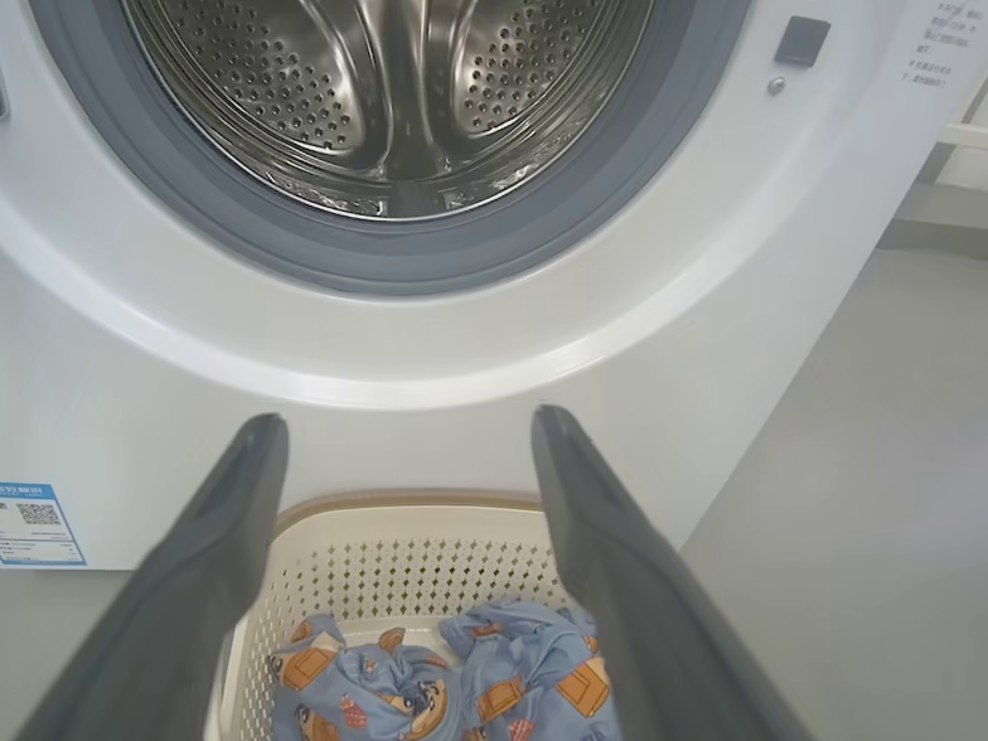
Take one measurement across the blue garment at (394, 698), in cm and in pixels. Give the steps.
Physical span ≈ 13.1 cm
Endpoints: (274, 698), (460, 698)
Span in pixels = 460 − 274 = 186 px
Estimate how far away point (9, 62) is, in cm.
28.1
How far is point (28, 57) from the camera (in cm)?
28.0
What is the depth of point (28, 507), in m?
0.448
